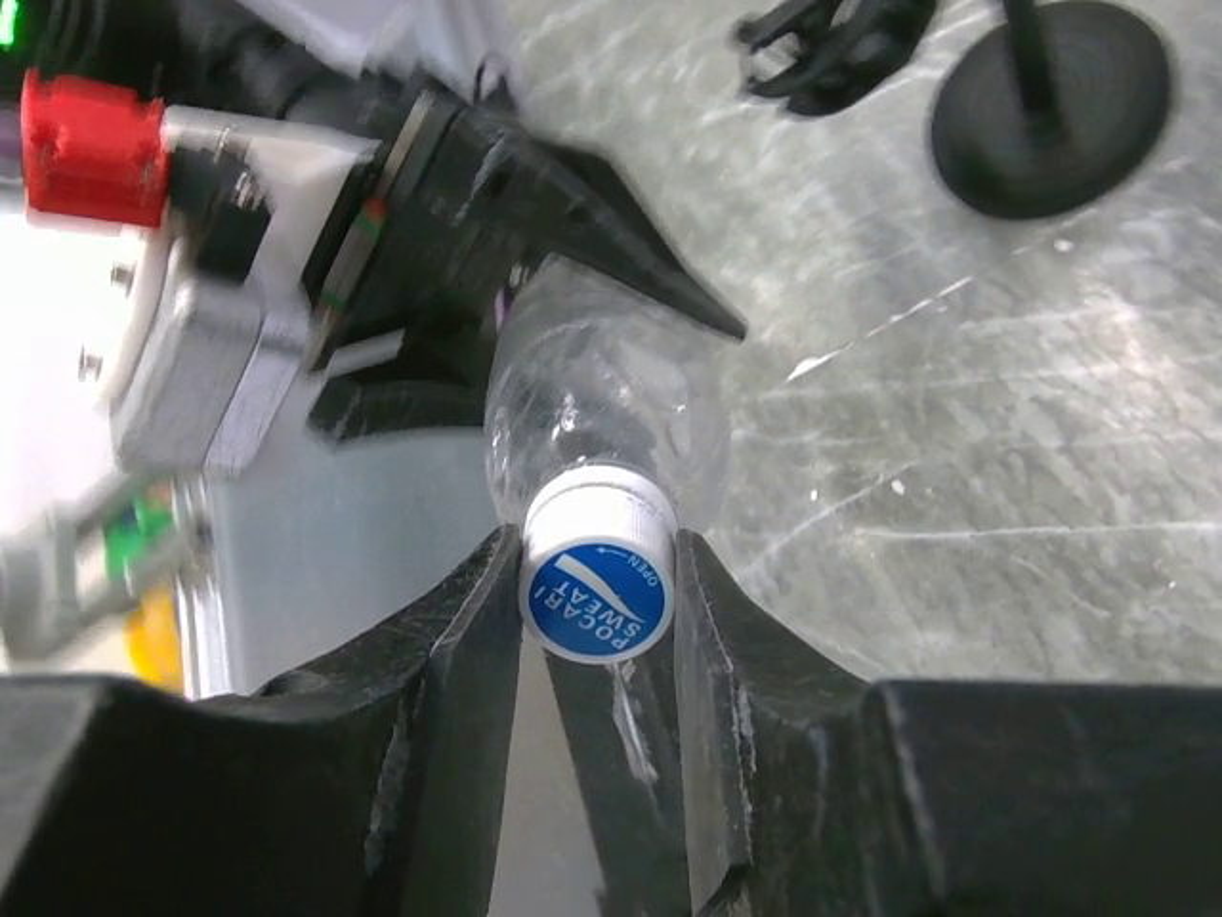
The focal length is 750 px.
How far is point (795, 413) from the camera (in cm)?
43.2
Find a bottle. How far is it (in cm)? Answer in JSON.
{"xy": [608, 430], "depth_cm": 16.8}
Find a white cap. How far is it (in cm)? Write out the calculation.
Location: (596, 593)
Endpoints: (593, 663), (602, 465)
Apparent span = sqrt((602 - 593)^2 + (663 - 465)^2) = 198 px
Physical span ≈ 3.7 cm
Distance = focal length * physical span / apparent span = 750 * 3.7 / 198 = 14.0 cm
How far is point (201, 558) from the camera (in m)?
0.77
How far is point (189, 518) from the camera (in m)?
0.78
